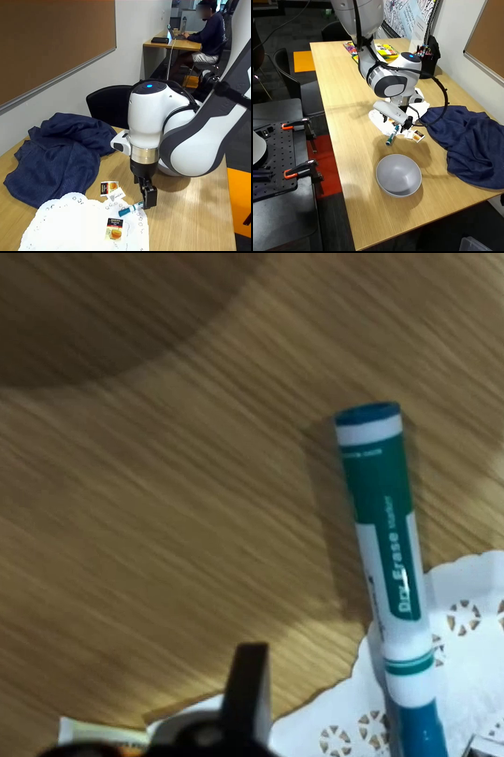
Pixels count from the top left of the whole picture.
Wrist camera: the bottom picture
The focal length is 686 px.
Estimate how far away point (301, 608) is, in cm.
22.8
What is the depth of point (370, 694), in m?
0.24
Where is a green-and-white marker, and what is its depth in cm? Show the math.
Position in the image: (398, 598)
Endpoints: (371, 605), (425, 597)
Apparent span = √((425 - 371)² + (605 - 597)²) = 55 px
Real span ≈ 1.7 cm
Distance from the camera = focal length × real span / apparent span = 686 × 1.7 / 55 = 21.2 cm
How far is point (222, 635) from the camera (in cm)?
23.0
